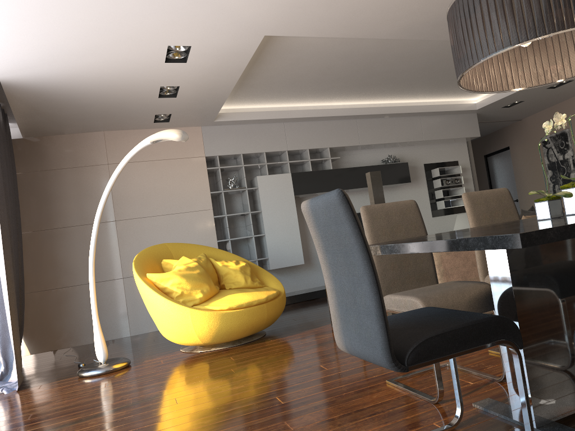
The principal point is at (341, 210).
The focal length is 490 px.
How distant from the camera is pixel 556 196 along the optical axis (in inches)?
78.0

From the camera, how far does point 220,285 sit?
4.88 meters

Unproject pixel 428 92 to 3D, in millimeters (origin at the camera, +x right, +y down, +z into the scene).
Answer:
(1266, -1733, 7235)

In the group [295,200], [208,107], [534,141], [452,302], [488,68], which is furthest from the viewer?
[534,141]

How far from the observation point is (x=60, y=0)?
9.94 feet

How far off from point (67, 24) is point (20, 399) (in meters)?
2.66

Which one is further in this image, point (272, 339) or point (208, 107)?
point (208, 107)

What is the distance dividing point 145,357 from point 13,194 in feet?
7.93

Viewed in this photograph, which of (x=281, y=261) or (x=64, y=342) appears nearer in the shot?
(x=64, y=342)

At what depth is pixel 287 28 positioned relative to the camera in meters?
3.91

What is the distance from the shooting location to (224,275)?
4.87 m

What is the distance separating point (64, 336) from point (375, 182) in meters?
4.30

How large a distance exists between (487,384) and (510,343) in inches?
34.8

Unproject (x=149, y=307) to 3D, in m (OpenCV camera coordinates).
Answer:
(-1.60, 0.80, 4.10)

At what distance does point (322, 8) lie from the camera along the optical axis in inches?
144

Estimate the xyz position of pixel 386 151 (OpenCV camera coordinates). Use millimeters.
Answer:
(726, -952, 7997)

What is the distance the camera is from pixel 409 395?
2.40 metres

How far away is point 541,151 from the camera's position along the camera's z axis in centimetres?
918

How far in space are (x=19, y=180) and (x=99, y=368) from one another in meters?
3.00

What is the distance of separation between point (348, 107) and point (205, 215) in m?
2.60

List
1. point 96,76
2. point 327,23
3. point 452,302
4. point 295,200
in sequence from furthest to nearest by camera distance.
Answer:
1. point 295,200
2. point 96,76
3. point 327,23
4. point 452,302

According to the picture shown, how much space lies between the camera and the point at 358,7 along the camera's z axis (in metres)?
3.73

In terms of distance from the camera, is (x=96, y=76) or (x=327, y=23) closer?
(x=327, y=23)
